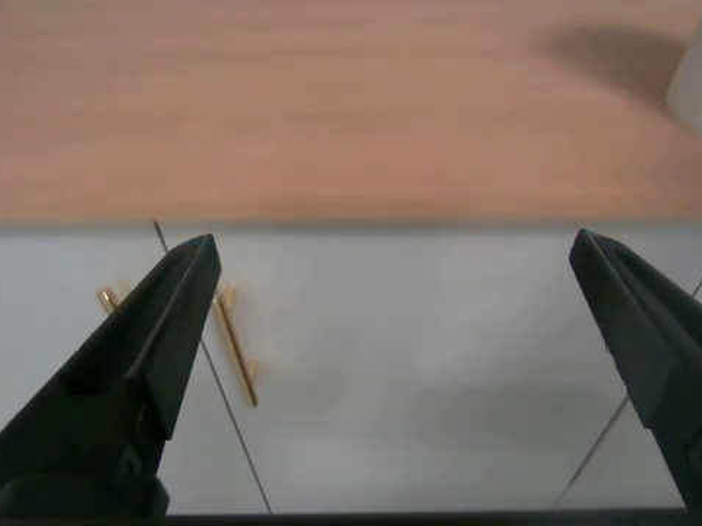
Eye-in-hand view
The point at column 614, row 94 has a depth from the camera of 0.382 m.
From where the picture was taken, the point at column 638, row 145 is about 0.318 m away.
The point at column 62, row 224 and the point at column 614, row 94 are 0.422 m apart.
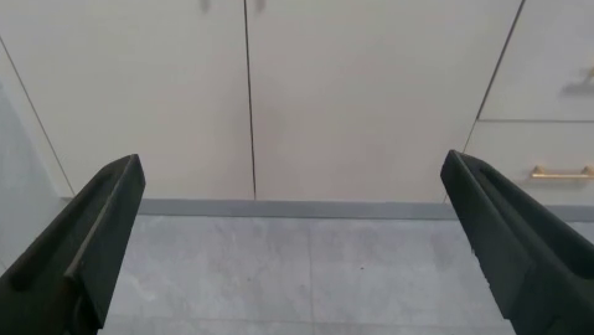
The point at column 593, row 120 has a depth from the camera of 0.756 m.
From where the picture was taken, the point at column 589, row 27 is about 0.633 m away.
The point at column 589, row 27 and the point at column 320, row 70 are 0.407 m apart.
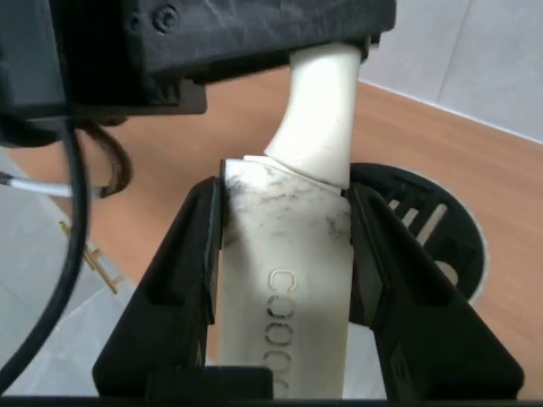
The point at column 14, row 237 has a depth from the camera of 0.956 m.
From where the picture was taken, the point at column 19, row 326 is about 1.086 m away.
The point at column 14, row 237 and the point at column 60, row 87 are 1.045 m apart.
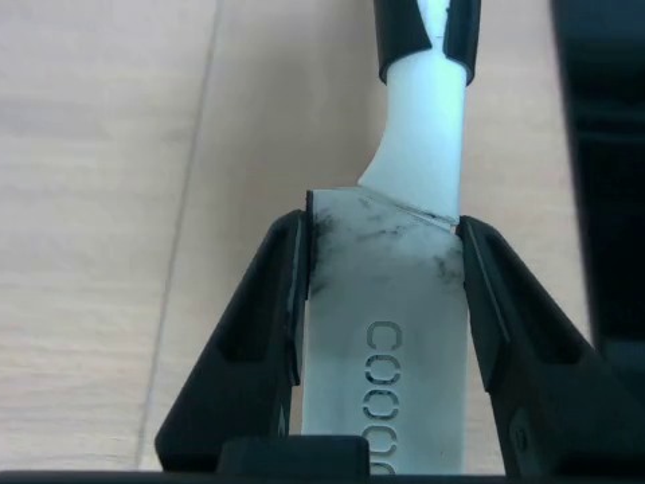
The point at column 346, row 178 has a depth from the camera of 0.223 m.
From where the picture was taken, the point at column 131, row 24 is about 0.263 m away.
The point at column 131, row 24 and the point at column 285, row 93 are 0.104 m apart.
